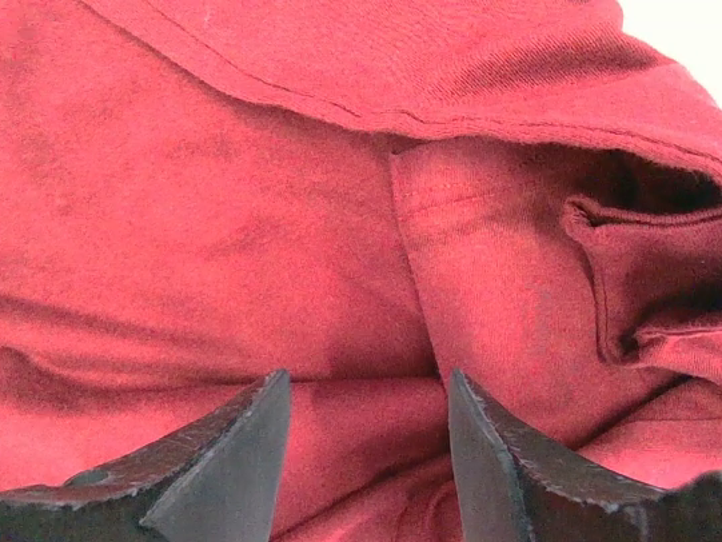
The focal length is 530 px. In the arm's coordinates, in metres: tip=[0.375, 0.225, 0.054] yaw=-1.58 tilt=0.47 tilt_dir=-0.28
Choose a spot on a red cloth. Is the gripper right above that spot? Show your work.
Red cloth: at (373, 196)
Going straight down, the gripper lands at: (356, 322)
Error right in the picture ≈ 0.007 m
Error up in the picture ≈ 0.044 m
Picture right, in the arm's axes = (cos(yaw), sin(yaw)) = (cos(-1.58), sin(-1.58)) = (-0.009, -1.000)
Picture up, in the arm's axes = (-sin(yaw), cos(yaw)) = (1.000, -0.009)
Move = error right × picture right + error up × picture up = 0.007 × (-0.009, -1.000) + 0.044 × (1.000, -0.009) = (0.044, -0.007) m
Goal = tip + move = (0.375, 0.225) + (0.044, -0.007) = (0.419, 0.218) m
Distance to move = √(0.044² + (-0.007)²) = 0.045 m
Lined up (within 0.02 m)? 0.045 ≥ 0.02, so no
